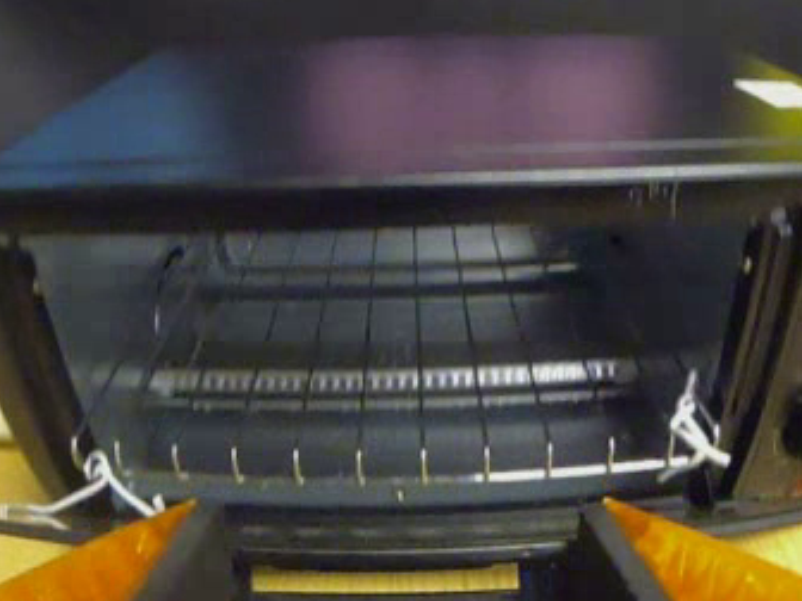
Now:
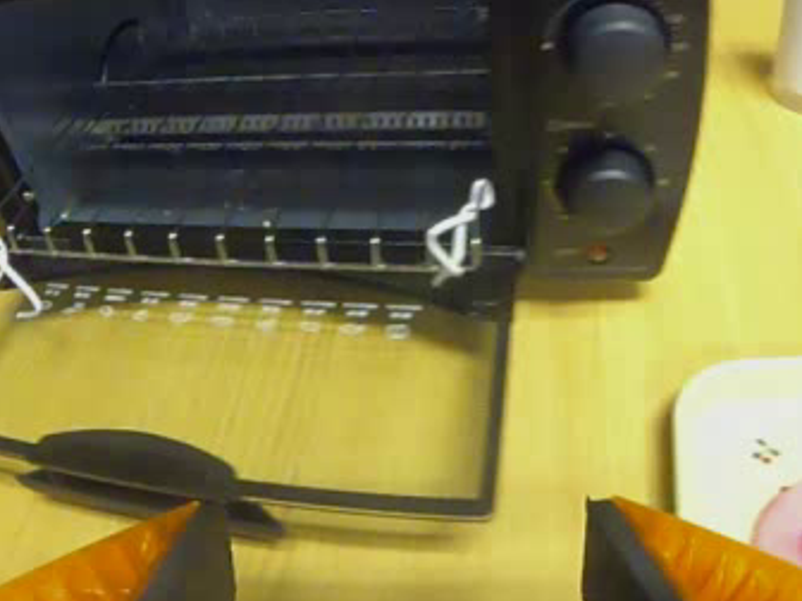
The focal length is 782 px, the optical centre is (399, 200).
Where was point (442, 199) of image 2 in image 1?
[598, 454]
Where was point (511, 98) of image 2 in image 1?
[757, 350]
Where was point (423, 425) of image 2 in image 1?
out of view
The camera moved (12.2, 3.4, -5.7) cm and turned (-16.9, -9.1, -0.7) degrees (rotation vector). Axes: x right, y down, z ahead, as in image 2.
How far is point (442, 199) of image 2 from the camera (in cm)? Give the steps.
In image 1: (598, 454)
Lens distortion: too large to triangulate
Depth by eye: about 38.7 cm
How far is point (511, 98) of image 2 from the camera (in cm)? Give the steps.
In image 1: (757, 350)
Lens distortion: too large to triangulate
Depth by eye: about 28.9 cm
